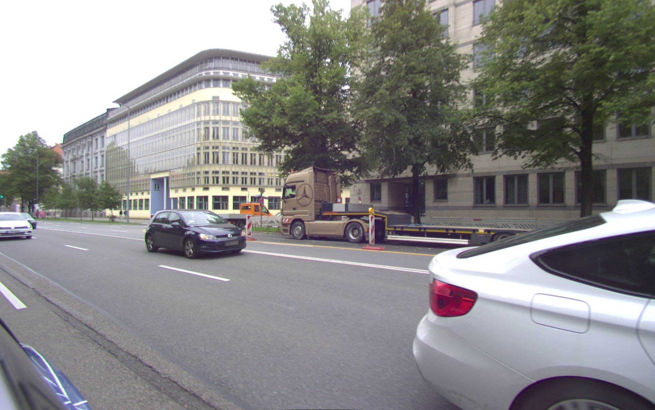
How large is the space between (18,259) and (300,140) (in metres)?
17.2

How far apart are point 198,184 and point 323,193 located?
34.7 metres

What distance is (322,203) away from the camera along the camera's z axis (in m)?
18.7

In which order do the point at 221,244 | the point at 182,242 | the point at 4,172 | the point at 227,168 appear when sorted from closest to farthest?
the point at 182,242, the point at 221,244, the point at 227,168, the point at 4,172

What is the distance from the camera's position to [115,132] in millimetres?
69798

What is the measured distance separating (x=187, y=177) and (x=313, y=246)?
40.6 metres

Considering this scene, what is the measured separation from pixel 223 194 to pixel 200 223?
3677cm

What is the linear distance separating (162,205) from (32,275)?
5582 centimetres

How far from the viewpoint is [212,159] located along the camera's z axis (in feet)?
157

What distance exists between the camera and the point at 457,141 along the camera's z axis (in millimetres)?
16791

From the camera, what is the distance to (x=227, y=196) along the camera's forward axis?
157 feet

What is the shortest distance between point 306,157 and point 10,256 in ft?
54.0

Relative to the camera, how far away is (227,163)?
48246 millimetres

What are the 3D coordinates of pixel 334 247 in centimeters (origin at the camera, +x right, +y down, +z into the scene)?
(54, 185, 1482)

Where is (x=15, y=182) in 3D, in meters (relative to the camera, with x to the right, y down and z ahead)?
(-68.40, -4.70, 75.86)

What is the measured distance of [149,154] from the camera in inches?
2335

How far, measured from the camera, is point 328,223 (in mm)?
18457

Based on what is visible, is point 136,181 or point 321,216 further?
point 136,181

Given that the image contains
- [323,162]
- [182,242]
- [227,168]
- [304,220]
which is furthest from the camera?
[227,168]

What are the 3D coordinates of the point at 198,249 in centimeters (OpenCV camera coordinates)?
(-394, 141, 1082)

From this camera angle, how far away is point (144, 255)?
1189 cm
